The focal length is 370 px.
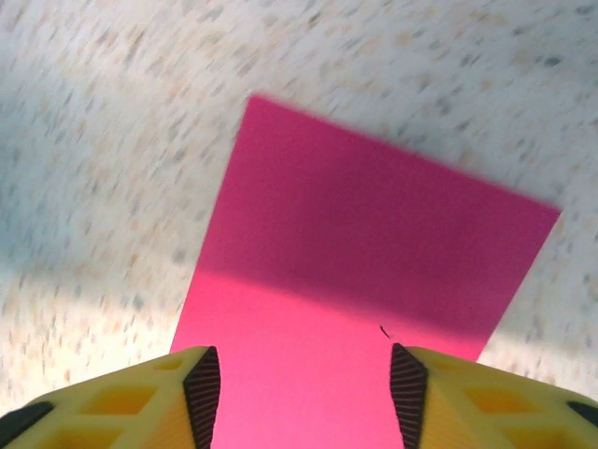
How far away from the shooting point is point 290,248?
0.12m

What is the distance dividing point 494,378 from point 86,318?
143 millimetres

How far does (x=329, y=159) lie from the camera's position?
111 millimetres

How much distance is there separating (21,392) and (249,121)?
15.6cm

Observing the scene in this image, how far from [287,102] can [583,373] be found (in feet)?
0.39

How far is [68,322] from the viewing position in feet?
0.48

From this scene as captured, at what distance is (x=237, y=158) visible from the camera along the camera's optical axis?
0.387ft

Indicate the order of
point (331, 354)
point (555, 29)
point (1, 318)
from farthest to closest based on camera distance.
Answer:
point (1, 318) > point (331, 354) > point (555, 29)

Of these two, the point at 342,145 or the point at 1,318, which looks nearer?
the point at 342,145

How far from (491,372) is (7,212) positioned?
17.3cm

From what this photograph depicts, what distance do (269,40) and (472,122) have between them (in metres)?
0.06

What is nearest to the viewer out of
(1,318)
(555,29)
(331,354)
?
(555,29)

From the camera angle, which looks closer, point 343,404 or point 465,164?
point 465,164

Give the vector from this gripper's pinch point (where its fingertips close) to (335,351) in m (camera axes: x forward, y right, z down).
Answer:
(0.029, 0.011, 0.007)

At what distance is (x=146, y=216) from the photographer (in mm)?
130

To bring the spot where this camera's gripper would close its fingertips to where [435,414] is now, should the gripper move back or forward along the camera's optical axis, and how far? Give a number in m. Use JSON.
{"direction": "back", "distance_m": 0.028}

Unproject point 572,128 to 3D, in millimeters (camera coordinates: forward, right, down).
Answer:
(96, 72, -26)

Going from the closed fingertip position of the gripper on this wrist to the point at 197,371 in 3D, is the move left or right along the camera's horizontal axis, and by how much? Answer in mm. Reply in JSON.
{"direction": "left", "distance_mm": 23}

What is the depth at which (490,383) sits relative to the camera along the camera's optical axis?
0.07 m

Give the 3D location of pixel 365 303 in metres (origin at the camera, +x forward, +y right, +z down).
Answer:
(0.117, 0.021, 0.024)

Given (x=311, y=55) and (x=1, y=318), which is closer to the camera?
(x=311, y=55)

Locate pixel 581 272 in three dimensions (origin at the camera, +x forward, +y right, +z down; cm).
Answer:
(10.1, 7.9, 1.2)

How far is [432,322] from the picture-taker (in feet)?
0.37

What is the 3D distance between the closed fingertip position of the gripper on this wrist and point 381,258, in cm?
4.0

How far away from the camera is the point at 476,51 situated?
0.10 metres

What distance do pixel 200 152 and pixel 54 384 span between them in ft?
0.40

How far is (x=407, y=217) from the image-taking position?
0.11m
